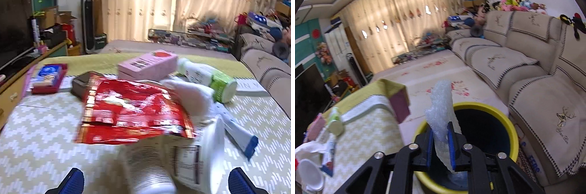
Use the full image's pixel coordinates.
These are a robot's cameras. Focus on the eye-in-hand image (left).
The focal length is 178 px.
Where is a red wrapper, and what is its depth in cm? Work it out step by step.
Pixel: (132, 112)
Edges: (83, 107), (192, 124)
Size in the image = √((192 - 83)² + (124 - 107)²) = 110 px
Physical size ≈ 10.7 cm
Depth = focal length × physical size / size in the image = 178 × 10.7 / 110 = 17.3 cm
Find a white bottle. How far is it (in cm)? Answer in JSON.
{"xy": [148, 180], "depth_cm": 16.7}
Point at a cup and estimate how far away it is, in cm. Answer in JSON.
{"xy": [208, 160], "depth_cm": 15.4}
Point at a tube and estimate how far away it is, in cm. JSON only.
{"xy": [240, 137], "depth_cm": 25.3}
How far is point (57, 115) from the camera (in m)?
0.285
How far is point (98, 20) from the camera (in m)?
2.332
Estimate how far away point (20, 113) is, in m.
0.276
